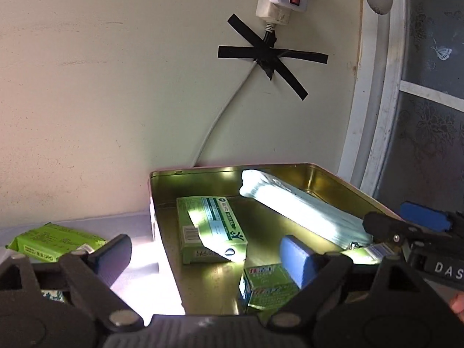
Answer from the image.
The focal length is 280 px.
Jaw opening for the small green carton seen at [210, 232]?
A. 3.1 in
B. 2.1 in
A. 3.1 in
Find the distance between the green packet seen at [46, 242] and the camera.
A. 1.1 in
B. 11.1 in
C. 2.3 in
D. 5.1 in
B. 11.1 in
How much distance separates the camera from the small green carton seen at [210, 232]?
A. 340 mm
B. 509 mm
A. 340 mm
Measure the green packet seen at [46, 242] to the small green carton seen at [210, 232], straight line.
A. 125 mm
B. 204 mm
B. 204 mm
